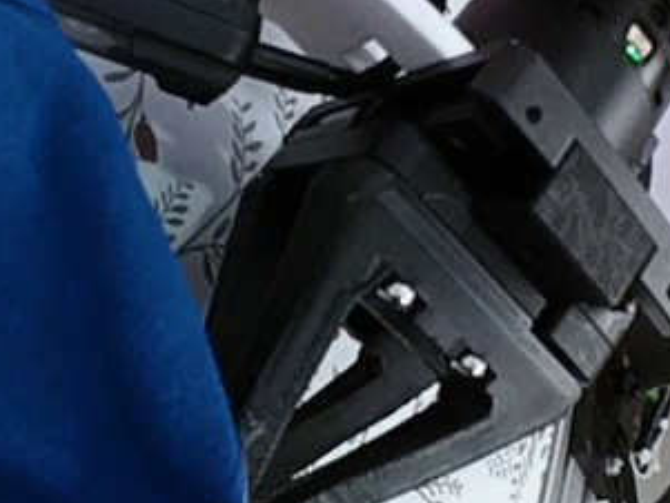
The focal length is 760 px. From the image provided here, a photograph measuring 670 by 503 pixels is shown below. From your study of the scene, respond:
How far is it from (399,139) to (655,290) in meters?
0.054

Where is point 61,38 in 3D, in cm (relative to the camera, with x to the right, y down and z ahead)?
(-4.0, -3.1, 10.4)

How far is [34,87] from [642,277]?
10.5cm

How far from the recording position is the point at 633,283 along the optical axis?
0.128 metres

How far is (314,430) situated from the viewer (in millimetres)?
173

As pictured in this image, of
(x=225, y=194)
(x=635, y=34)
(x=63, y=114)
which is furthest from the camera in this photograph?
(x=225, y=194)

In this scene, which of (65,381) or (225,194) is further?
(225,194)

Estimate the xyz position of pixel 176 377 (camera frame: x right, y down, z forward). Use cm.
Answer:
(-2.2, 1.8, 10.4)

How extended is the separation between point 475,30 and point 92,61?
0.302ft

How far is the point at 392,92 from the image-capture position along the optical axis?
5.49 inches

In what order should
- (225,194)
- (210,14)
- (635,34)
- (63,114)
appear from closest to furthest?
(63,114), (210,14), (635,34), (225,194)

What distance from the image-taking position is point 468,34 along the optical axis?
159mm

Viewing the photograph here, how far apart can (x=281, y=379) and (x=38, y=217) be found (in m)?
0.051

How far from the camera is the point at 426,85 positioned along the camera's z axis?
0.433ft

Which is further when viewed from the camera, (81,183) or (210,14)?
(210,14)

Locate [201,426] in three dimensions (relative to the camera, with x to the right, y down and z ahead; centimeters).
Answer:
(-1.8, 2.5, 10.3)

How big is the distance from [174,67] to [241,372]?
0.182 feet

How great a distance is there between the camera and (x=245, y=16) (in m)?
0.128

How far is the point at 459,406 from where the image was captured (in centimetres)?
14.4

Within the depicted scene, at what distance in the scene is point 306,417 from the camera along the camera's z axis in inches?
6.85

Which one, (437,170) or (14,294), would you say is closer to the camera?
(14,294)

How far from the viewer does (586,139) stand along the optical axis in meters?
0.120

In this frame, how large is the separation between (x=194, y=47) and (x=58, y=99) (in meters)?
0.031
